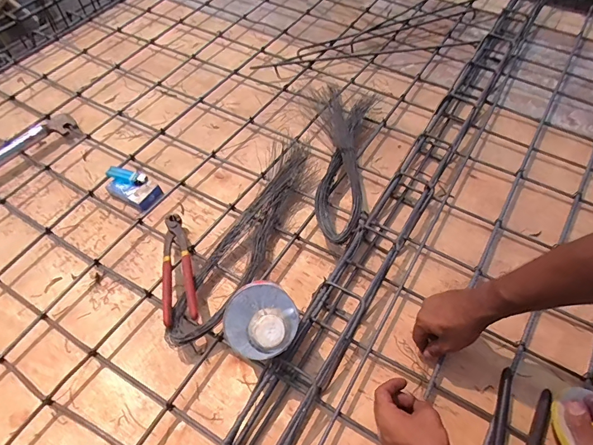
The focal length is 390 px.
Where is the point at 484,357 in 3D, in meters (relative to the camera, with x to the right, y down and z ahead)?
(0.296, 0.212, 0.587)

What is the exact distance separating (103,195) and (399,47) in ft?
2.797

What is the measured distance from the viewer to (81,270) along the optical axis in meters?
0.749

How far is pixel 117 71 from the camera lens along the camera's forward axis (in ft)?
3.596

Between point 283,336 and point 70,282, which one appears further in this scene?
point 70,282

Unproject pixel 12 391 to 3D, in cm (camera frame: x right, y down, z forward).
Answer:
(-43.7, 26.1, 63.6)

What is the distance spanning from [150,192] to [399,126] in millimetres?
563

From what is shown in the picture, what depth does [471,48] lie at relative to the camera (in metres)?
1.046

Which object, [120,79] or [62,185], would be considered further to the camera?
[120,79]

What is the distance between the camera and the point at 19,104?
1.044m

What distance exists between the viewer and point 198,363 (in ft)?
2.028

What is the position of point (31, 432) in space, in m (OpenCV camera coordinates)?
(-0.382, 0.304, 0.595)

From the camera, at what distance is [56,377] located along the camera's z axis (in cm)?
64.2

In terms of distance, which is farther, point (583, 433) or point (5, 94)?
point (5, 94)

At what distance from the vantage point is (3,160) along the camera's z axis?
2.979 feet

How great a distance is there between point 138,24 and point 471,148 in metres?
1.054

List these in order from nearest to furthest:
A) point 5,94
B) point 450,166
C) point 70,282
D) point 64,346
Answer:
point 64,346 < point 70,282 < point 450,166 < point 5,94

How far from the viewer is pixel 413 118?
2.919 ft

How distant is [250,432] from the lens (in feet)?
1.819

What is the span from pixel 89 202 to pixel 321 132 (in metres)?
0.514

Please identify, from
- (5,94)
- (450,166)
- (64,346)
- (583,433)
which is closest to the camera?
(583,433)

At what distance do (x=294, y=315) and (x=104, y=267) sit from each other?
0.392m

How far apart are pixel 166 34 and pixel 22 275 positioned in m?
0.803
